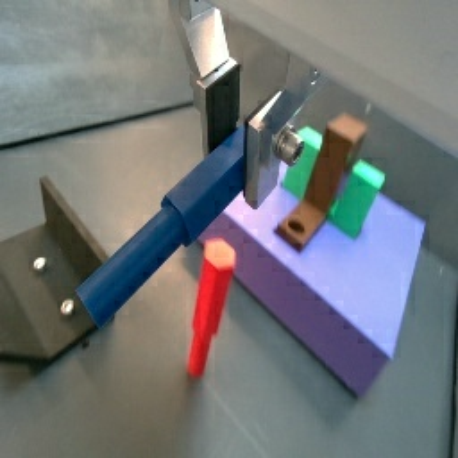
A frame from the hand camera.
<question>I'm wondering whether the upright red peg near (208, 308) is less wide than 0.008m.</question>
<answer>No</answer>
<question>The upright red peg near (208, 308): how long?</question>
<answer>It measures roughly 0.103m.</answer>
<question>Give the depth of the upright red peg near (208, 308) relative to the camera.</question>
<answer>About 0.193m.</answer>
